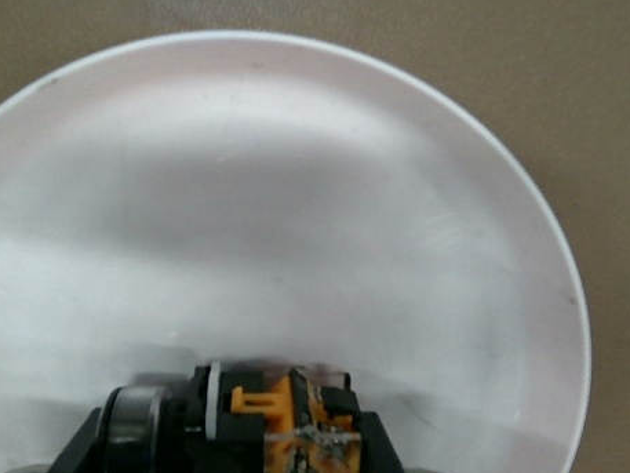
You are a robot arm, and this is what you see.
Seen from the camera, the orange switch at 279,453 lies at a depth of 12.8 cm.
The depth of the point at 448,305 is 15.7 cm.
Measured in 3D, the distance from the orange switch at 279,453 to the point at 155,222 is 6.9 cm.
